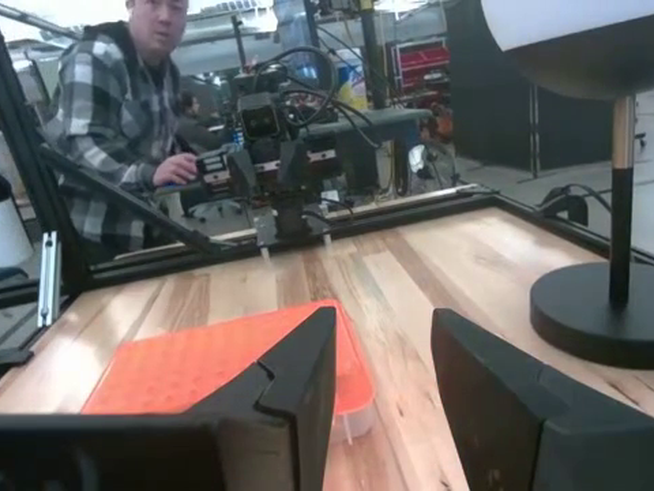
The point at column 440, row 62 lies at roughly 161 inches from the camera.
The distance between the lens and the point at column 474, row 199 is 32 inches.
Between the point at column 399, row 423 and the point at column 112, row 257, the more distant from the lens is the point at column 112, row 257.
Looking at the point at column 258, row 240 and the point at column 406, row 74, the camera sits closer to the point at column 258, row 240.
